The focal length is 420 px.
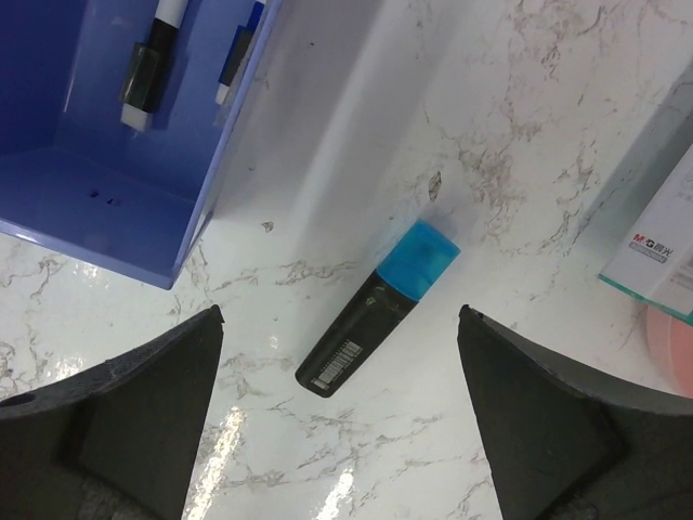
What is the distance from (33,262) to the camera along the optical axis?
0.199m

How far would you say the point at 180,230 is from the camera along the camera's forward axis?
6.21 inches

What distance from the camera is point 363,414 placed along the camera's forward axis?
0.244m

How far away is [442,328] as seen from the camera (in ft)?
0.746

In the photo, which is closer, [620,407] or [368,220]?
[620,407]

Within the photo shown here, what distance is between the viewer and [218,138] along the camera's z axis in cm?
18.1

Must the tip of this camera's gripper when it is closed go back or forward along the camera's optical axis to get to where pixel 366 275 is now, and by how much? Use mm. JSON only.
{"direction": "forward", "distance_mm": 65}

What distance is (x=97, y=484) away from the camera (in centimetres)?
7.5

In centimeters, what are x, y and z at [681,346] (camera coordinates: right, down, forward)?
(16.8, 4.2, 20.8)

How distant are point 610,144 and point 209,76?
0.604 ft

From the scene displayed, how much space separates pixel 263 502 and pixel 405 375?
12.4cm

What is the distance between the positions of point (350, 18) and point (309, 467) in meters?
0.241

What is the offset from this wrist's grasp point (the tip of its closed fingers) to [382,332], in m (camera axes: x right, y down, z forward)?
(0.021, 0.014, 0.059)

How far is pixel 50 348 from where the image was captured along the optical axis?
0.216 meters

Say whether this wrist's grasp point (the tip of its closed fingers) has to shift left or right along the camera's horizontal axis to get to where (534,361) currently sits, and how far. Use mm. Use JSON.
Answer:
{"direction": "right", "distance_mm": 45}

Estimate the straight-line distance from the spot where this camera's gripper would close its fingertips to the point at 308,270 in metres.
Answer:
0.066

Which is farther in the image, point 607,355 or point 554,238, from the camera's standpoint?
point 607,355

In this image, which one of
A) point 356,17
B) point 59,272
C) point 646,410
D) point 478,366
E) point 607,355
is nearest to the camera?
point 646,410

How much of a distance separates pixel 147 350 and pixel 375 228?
12.5 cm

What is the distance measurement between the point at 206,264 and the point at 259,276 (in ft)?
0.086

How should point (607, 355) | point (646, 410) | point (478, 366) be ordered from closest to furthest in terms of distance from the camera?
point (646, 410) < point (478, 366) < point (607, 355)

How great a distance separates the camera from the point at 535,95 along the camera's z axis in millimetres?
188

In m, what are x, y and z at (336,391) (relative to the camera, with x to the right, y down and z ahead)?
(-0.005, 0.073, 0.238)

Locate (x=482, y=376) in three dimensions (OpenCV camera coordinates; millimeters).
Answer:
(40, 34, 123)

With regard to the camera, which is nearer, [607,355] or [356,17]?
[356,17]

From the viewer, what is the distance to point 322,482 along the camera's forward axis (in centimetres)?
26.1

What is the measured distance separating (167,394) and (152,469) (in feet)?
0.055
